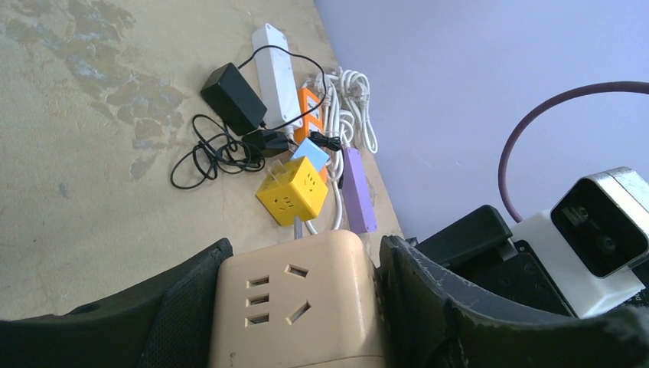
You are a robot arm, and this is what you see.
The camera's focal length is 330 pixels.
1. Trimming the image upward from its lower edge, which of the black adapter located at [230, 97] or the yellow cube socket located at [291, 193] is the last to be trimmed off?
the black adapter
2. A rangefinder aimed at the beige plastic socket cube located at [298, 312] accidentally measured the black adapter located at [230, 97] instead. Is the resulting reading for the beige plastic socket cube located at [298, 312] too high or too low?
too high
